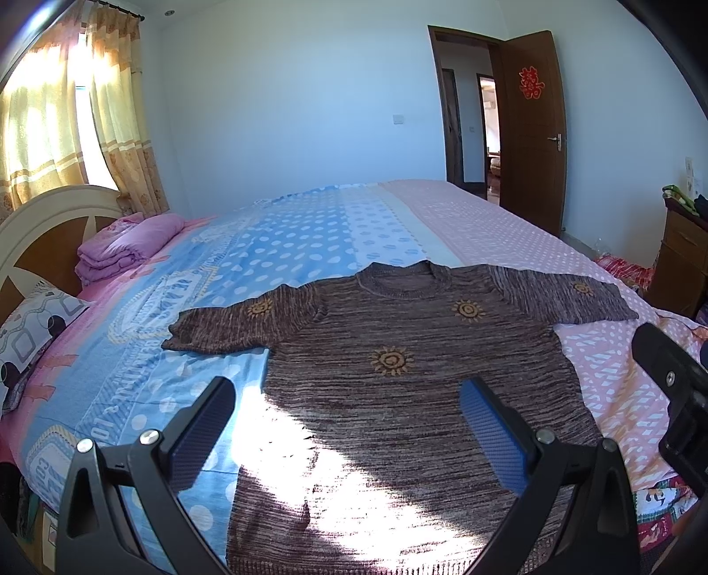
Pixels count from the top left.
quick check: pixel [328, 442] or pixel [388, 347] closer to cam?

pixel [328, 442]

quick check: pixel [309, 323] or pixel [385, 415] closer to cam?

pixel [385, 415]

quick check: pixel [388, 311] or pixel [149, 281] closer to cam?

pixel [388, 311]

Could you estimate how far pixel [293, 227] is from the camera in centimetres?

83.6 centimeters

